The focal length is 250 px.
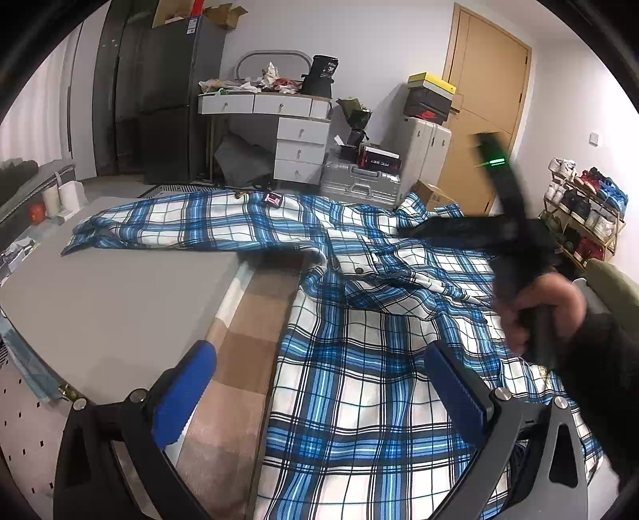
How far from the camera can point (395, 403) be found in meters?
0.202

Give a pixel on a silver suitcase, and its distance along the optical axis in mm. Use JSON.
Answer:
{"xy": [360, 183], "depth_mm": 1363}

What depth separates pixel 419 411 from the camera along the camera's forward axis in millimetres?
198

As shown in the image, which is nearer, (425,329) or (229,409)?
(229,409)

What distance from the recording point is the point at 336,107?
5.120ft

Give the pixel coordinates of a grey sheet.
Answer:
(100, 304)

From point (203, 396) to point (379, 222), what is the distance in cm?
45.0

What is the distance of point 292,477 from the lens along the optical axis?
0.433ft

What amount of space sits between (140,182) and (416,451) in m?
2.368

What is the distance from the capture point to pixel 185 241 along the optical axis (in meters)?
0.265

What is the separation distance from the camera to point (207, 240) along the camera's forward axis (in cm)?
27.6

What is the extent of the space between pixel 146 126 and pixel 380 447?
2.220 meters

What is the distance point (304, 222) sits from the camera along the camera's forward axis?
0.393 m

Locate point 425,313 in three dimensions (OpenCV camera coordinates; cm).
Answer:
(14.2, 5.4, 31.1)

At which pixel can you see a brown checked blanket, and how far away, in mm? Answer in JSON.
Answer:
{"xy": [248, 344], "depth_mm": 233}

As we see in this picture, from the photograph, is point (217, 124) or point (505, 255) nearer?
point (505, 255)

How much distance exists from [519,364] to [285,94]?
1.709 m

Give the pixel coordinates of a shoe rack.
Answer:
(583, 211)

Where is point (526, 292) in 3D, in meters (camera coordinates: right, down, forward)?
(0.162, 0.015, 0.143)

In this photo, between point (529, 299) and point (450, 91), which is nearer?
point (529, 299)

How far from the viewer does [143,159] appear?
4.836 feet
